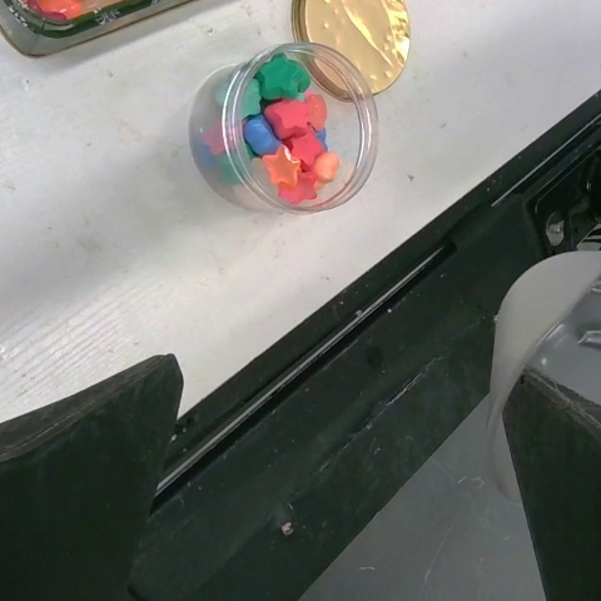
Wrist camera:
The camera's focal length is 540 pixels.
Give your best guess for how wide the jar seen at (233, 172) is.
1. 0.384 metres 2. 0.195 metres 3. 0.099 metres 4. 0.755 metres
3
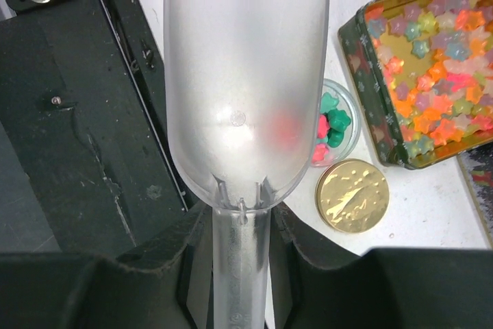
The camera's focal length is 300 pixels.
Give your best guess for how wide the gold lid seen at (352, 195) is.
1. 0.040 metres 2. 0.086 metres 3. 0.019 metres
2
